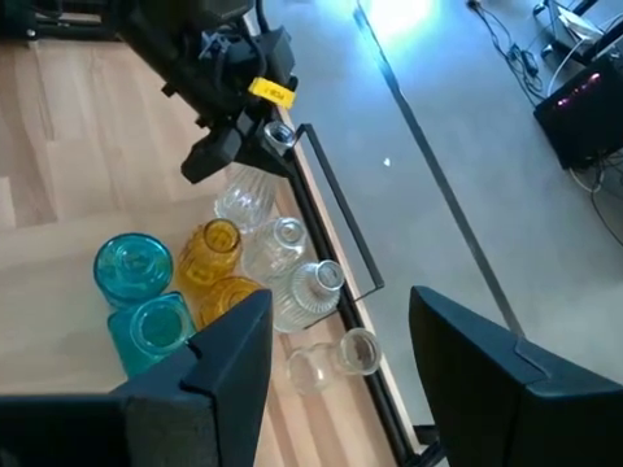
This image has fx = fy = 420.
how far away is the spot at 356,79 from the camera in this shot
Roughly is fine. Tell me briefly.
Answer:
In this image, the depth of the spot at 356,79 is roughly 85 inches.
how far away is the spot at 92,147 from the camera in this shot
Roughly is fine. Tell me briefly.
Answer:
In this image, the depth of the spot at 92,147 is roughly 22 inches.
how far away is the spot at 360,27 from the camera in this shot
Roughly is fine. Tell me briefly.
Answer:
In this image, the depth of the spot at 360,27 is roughly 93 inches.
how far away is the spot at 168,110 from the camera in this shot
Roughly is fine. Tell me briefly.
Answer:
In this image, the depth of the spot at 168,110 is roughly 24 inches.
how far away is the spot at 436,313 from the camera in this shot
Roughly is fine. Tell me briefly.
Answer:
In this image, the depth of the spot at 436,313 is roughly 3 inches.
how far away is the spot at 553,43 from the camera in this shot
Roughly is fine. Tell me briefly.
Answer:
In this image, the depth of the spot at 553,43 is roughly 119 inches.
